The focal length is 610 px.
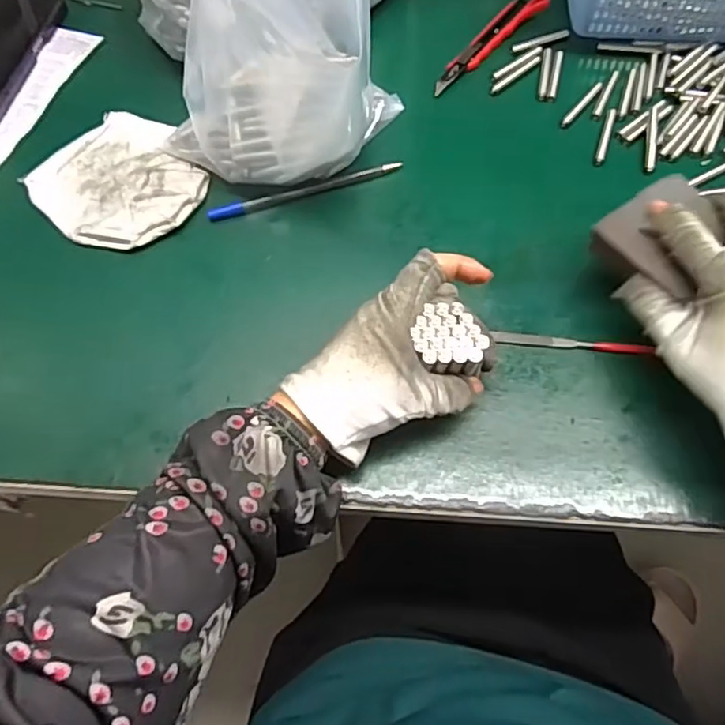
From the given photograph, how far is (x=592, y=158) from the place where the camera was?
439 mm

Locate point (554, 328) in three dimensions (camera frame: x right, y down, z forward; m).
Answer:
(0.128, -0.023, 0.388)

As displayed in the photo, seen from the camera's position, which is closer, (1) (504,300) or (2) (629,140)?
(1) (504,300)

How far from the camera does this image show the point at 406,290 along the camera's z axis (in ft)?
1.07

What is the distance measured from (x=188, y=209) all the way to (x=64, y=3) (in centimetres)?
27.9

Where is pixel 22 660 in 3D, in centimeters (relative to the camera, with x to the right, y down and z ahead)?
(-12.5, 10.9, 26.3)

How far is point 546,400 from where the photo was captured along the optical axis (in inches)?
14.40

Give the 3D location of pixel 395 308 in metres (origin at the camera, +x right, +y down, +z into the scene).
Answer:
(0.019, -0.030, 0.323)

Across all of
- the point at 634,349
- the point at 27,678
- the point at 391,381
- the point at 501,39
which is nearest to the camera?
the point at 27,678

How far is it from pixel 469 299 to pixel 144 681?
26.1 cm

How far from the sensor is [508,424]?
36.1 cm

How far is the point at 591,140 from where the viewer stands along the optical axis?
446 millimetres

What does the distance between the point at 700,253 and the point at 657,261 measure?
0.03 metres

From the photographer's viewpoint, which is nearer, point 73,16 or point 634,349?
point 634,349

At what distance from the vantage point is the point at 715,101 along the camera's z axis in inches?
17.53

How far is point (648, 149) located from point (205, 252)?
341mm

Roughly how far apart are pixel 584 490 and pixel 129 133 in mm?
416

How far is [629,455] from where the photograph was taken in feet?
1.14

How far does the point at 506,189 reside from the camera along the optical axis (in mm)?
435

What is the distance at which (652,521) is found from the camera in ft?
1.09

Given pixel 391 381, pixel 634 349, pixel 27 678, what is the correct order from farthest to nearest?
pixel 634 349, pixel 391 381, pixel 27 678

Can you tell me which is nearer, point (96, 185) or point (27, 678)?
point (27, 678)

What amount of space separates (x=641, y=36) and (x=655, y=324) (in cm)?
32.4
